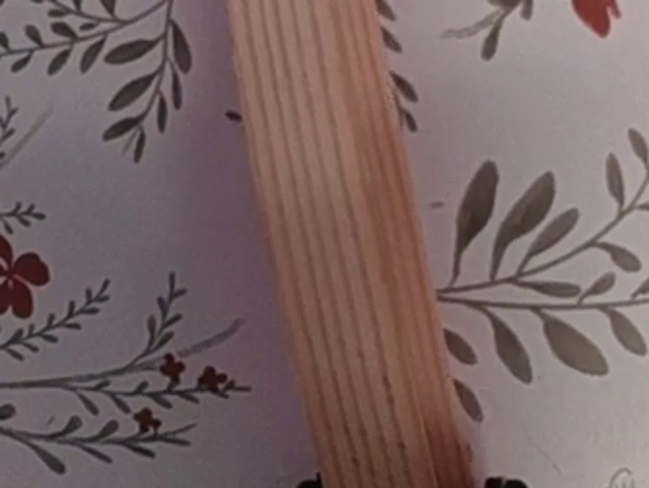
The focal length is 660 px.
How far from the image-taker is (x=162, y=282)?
0.335 ft

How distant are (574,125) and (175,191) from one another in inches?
2.50

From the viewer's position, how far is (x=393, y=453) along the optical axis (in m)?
0.083

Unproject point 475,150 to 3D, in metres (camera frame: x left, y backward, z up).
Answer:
(-0.023, -0.099, 0.014)

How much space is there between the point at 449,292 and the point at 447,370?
0.012 meters

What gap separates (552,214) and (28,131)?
86 mm

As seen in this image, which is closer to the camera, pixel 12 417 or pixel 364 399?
pixel 364 399

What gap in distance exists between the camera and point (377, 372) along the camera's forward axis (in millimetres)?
83

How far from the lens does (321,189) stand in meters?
0.083

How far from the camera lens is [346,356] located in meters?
0.084

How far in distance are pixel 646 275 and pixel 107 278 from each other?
0.087 m

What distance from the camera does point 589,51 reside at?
9.7 cm

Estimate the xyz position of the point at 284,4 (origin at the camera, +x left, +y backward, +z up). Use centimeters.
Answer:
(0.6, -8.3, 3.1)

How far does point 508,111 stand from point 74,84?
0.229 feet

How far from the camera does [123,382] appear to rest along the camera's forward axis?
0.103 meters

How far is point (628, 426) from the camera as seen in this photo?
0.329ft

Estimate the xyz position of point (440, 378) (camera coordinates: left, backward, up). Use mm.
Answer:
(-17, -97, -20)

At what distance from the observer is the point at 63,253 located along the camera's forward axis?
10.2cm

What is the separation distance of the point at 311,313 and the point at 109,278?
37mm

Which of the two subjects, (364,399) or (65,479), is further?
(65,479)
